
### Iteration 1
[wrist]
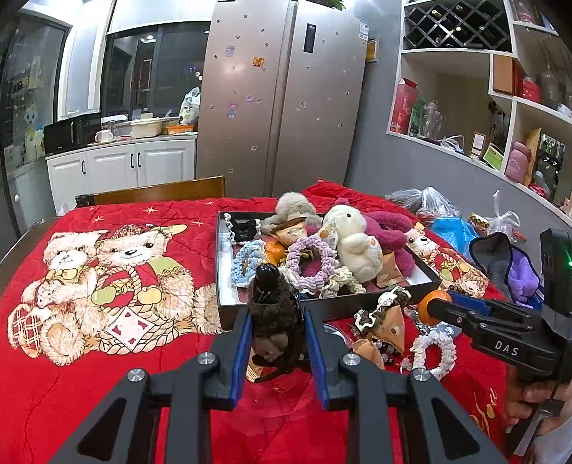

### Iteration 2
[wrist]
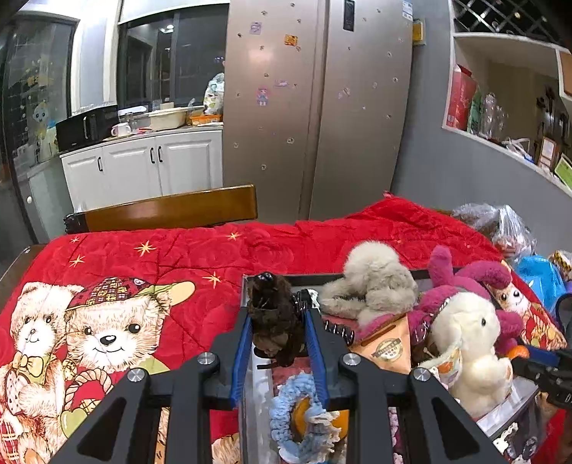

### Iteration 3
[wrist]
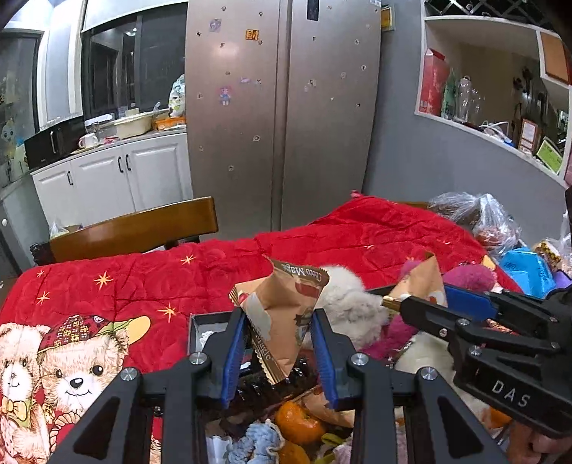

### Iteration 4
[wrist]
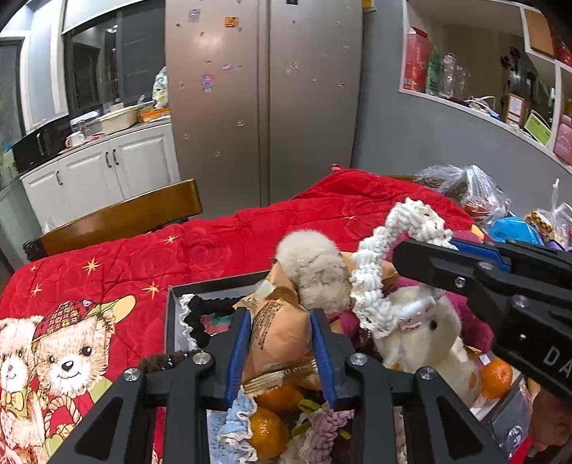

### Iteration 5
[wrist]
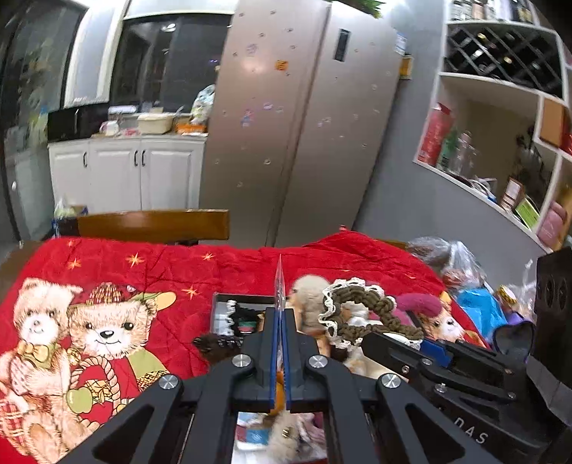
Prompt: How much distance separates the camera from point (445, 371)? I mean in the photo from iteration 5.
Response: 8.6 cm

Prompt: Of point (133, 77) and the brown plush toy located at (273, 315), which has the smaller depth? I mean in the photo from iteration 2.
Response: the brown plush toy located at (273, 315)

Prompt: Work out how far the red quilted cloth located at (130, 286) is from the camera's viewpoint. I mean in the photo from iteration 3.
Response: 24.7 cm

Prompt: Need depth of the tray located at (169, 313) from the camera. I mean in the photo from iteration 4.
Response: 17.1 cm

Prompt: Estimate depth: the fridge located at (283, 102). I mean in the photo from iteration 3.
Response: 92.4 cm

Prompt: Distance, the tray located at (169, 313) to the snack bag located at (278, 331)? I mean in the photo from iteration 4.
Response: 11.9 cm

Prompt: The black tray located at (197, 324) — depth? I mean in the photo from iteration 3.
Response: 18.7 cm

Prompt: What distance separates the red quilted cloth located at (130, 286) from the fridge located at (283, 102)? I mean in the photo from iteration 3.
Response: 94.9 cm

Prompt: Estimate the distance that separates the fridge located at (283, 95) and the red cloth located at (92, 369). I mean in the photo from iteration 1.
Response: 131.4 cm

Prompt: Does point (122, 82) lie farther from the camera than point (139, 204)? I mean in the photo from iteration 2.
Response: yes

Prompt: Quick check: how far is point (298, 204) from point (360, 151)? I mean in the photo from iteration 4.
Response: 100.2 cm

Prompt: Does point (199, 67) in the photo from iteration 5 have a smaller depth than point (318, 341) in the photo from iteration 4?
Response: no

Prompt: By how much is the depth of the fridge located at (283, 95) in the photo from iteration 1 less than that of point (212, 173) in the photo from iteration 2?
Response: 34.8 cm

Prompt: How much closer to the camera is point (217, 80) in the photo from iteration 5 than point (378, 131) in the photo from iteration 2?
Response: 17.8 cm

